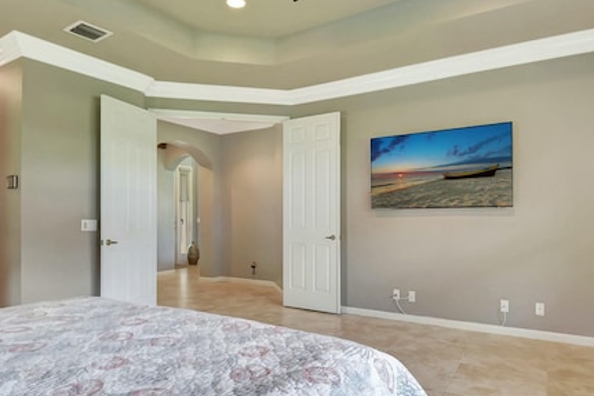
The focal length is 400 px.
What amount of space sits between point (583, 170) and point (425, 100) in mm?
1541

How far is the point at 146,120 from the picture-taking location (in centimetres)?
442

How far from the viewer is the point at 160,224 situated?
819cm

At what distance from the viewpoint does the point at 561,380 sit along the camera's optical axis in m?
2.58

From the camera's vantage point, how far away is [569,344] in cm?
326

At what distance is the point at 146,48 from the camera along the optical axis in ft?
12.2

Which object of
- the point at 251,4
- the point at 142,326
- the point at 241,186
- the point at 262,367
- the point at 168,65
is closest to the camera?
the point at 262,367

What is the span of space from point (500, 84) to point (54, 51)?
3.99m

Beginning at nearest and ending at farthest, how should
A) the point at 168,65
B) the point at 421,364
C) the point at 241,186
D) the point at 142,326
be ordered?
the point at 142,326
the point at 421,364
the point at 168,65
the point at 241,186

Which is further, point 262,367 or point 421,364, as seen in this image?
point 421,364

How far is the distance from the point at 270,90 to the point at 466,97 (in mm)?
2195

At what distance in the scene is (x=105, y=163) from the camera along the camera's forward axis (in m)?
3.92

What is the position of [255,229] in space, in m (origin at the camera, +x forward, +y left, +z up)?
(6.80, 0.69, -0.54)

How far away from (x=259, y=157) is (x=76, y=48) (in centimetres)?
344

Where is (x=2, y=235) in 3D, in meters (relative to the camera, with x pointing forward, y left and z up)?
(3.56, 2.54, -0.33)

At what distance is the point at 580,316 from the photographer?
3266mm

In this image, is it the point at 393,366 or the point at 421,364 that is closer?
the point at 393,366

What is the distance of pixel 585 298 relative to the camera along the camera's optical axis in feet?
10.7

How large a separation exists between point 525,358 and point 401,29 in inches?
109

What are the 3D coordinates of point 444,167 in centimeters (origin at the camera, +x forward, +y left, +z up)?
(388, -143, 29)

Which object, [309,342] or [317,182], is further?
[317,182]

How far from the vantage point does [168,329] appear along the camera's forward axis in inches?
61.4

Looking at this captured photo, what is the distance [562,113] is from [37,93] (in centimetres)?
451
